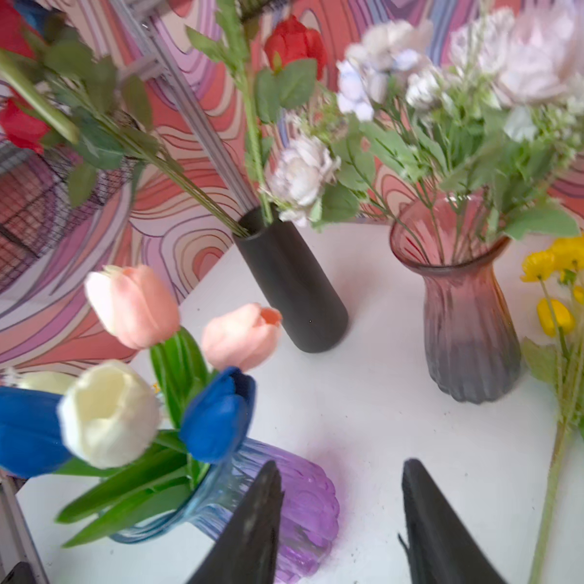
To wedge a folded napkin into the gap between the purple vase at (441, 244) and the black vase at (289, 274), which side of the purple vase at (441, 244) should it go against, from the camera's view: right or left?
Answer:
left
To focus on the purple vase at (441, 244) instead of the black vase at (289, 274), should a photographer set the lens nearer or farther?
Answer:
nearer
